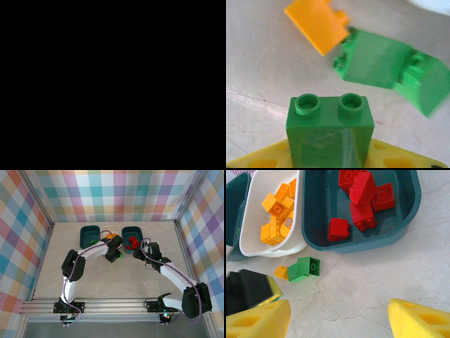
Along the viewing direction, how far away is the green brick at 329,136?
Answer: around 2.7 inches
Tell me how far into the scene the spot at 428,93 sits, measured from the camera.
Answer: around 4.5 inches
Who is nearer to the camera, the spot at 369,4 or the spot at 312,124?
Answer: the spot at 312,124
Compute the depth of the spot at 310,62 in camera coordinates.
Answer: around 4.6 inches
Is it the spot at 415,80 or the spot at 348,115 that's farther from the camera?
Answer: the spot at 415,80
